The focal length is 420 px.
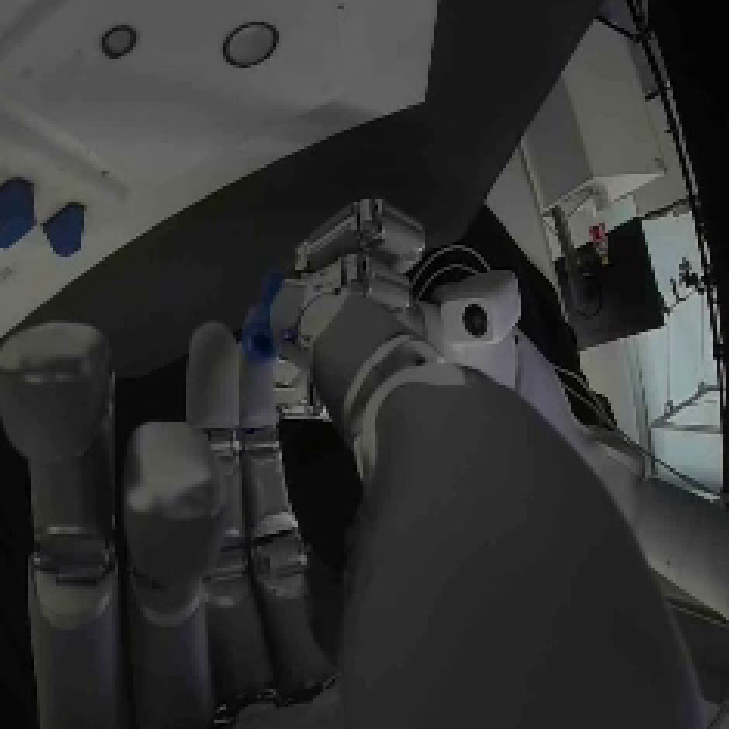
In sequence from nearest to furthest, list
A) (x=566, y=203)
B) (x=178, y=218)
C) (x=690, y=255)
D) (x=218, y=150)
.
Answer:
(x=218, y=150), (x=178, y=218), (x=566, y=203), (x=690, y=255)

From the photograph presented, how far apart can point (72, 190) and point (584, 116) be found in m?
1.482

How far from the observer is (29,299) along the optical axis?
24.6 centimetres

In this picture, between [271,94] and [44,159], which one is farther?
[271,94]

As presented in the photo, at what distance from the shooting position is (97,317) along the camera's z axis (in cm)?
34.6

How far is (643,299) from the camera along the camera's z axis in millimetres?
1287

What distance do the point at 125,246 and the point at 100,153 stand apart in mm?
107

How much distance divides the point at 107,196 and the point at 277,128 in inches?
3.79

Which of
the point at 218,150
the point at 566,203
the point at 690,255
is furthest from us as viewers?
the point at 690,255

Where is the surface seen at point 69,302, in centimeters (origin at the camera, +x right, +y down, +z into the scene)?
(-23.8, -4.9, 28.7)

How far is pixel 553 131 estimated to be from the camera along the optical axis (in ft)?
4.304

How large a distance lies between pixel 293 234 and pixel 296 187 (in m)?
0.087

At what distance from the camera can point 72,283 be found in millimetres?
264

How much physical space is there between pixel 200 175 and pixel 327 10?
11.4 cm

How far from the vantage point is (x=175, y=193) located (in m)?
0.229

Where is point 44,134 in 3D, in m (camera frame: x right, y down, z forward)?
(-0.126, -0.080, 0.131)

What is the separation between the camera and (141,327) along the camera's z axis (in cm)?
43.5

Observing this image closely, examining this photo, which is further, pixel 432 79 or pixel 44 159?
pixel 432 79

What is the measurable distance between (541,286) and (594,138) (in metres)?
0.459

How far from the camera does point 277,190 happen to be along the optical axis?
28.8 centimetres

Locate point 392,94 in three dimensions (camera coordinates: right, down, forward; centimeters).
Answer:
(1.7, -12.6, 22.6)

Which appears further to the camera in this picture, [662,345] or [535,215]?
[662,345]

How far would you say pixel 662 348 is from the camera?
2472mm
